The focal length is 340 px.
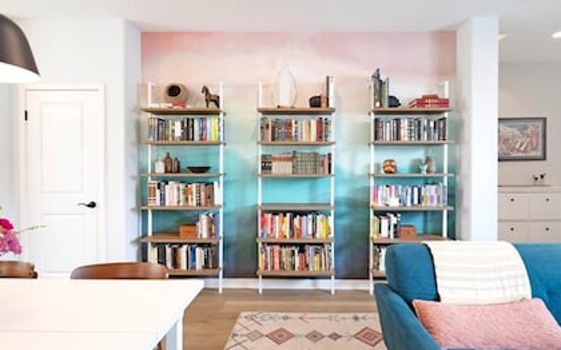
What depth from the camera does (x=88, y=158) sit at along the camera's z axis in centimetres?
336

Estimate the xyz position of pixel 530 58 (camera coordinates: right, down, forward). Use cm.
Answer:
(324, -153, 435)

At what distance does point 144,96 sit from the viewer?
360 centimetres

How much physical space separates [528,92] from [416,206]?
2.78 meters

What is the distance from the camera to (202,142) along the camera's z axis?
3.36 metres

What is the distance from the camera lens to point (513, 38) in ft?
12.0

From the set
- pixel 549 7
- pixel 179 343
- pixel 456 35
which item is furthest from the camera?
pixel 456 35

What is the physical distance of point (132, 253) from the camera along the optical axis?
138 inches

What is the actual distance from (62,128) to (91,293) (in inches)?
97.4

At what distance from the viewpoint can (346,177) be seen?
3.65 m

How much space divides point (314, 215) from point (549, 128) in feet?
11.9

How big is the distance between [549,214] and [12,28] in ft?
17.6

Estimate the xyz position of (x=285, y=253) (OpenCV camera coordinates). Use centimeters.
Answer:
(4, 76, 346)

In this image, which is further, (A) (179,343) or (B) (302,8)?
(B) (302,8)

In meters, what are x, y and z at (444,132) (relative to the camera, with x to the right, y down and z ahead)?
(1.61, -0.43, 3.35)

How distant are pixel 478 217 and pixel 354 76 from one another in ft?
6.00

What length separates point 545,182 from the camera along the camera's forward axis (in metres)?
4.62

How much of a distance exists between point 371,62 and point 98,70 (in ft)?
9.17

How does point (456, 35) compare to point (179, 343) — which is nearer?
point (179, 343)

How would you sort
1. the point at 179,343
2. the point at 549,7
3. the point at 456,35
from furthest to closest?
the point at 456,35 > the point at 549,7 > the point at 179,343

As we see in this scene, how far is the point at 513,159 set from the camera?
4639mm

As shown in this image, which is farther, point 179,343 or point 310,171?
point 310,171

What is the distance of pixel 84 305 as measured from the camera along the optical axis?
140 cm
